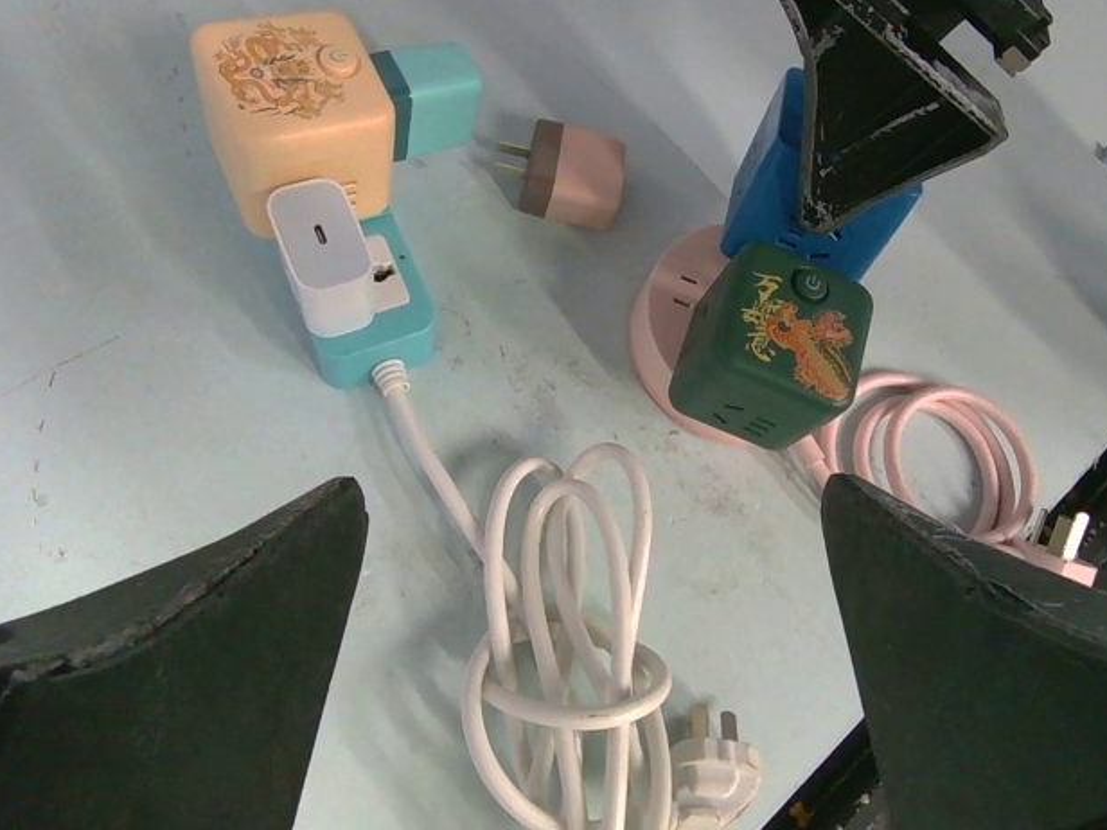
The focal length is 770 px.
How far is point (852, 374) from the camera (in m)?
0.280
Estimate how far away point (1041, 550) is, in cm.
35.1
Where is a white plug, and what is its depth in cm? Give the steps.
Location: (327, 259)
Endpoints: (301, 182), (351, 331)
Size in the image = √((351 − 301)² + (331 − 182)²) = 157 px
Physical size ≈ 5.5 cm
Depth = focal length × physical size / size in the image = 770 × 5.5 / 157 = 27.0 cm
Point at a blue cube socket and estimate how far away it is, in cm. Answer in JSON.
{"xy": [766, 184], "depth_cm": 29.7}
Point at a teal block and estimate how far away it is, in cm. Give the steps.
Location: (428, 74)
Endpoints: (421, 47), (446, 148)
Size in the image = √((446 − 421)² + (148 − 47)²) = 104 px
Physical size ≈ 4.2 cm
Depth = focal length × physical size / size in the image = 770 × 4.2 / 104 = 31.1 cm
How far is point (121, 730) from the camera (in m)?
0.073
